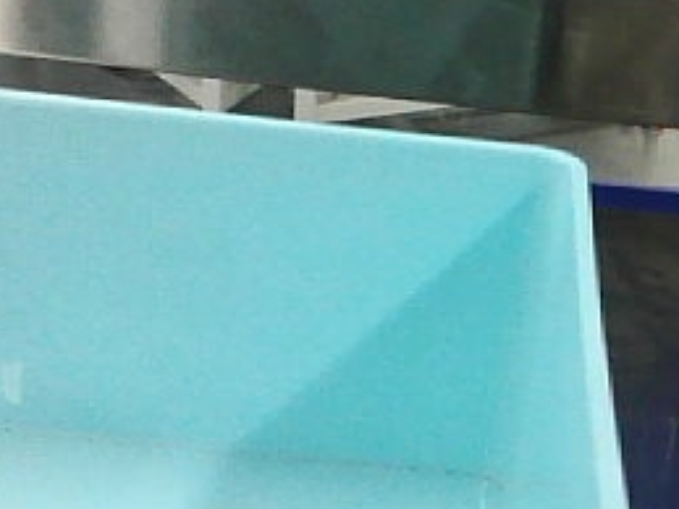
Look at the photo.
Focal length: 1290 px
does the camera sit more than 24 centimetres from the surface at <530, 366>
yes

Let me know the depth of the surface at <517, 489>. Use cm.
30 centimetres

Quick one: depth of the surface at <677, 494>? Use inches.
15 inches

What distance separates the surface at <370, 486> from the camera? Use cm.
36 centimetres

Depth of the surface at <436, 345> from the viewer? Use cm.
35 centimetres

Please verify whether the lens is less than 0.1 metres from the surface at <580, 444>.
no

